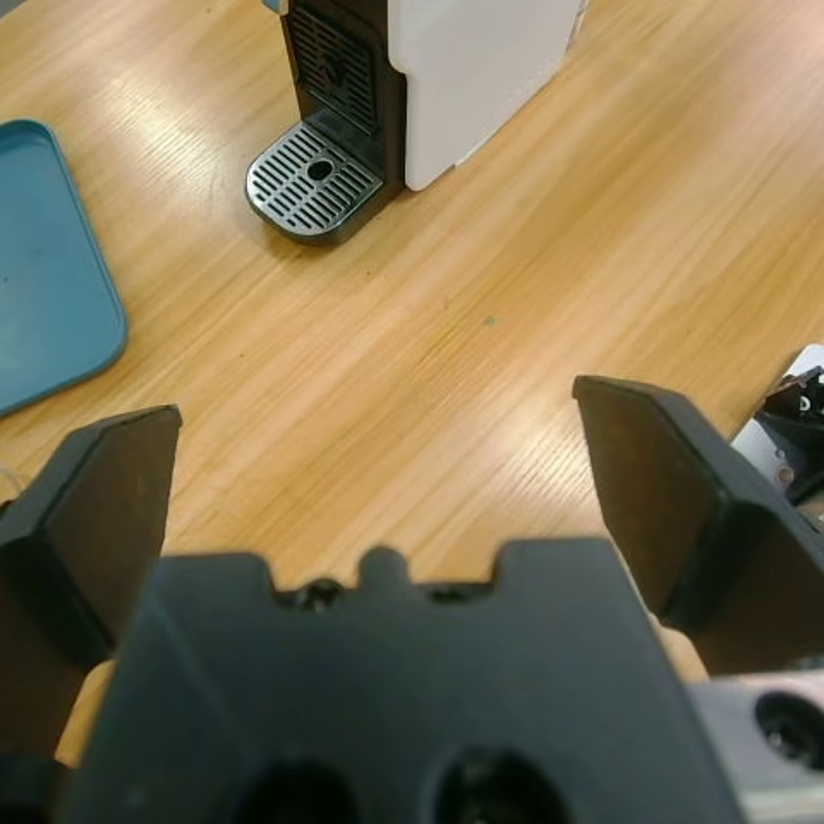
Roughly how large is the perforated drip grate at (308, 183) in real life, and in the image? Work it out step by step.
True size ≈ 7.5 cm
Opposite edges: (271, 221), (343, 149)
Apparent size = √((343 - 271)² + (221 - 149)²) = 102 px
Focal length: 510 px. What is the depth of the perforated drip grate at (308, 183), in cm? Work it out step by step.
Distance = focal length · true size / apparent size = 510 · 7.5 / 102 = 37.5 cm
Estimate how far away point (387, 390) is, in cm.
34.3
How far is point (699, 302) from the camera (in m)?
0.351
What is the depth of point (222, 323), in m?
0.360
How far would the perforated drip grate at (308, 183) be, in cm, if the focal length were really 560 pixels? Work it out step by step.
Distance = focal length · true size / apparent size = 560 · 7.5 / 102 = 41.2 cm
